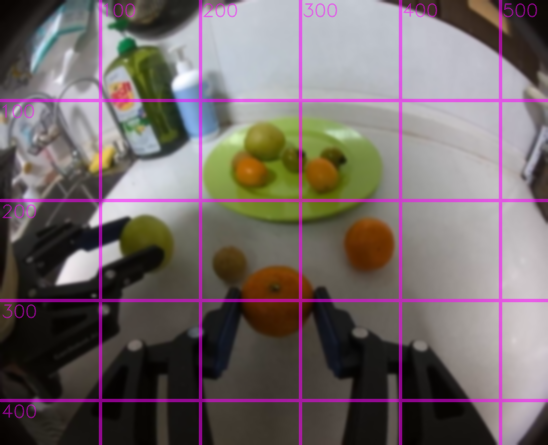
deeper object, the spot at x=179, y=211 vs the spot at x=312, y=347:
the spot at x=179, y=211
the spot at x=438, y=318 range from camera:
5.0 inches
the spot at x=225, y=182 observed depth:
9.1 inches
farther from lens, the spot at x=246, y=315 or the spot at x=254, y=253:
the spot at x=254, y=253
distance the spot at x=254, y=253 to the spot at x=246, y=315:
3.3 inches
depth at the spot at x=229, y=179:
9.3 inches
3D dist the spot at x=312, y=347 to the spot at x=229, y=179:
7.6 inches
